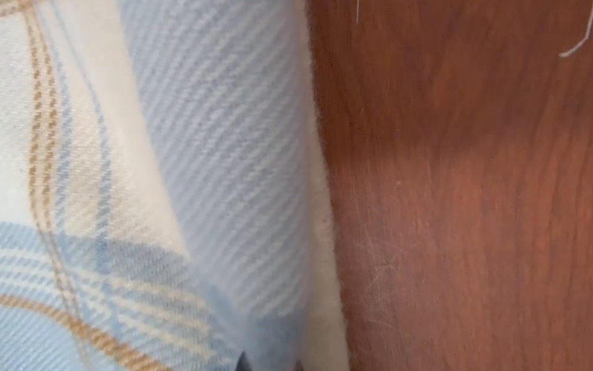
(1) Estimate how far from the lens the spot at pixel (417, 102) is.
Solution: Roughly 15.3 cm from the viewpoint.
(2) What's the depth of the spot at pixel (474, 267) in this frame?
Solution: Somewhere near 16.7 cm.
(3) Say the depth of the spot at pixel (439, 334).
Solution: It's about 17.7 cm away.
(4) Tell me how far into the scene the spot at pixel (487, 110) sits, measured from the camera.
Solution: Somewhere near 15.1 cm.
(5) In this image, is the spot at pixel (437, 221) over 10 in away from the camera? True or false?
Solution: False.
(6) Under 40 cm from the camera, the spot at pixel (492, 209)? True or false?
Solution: True.
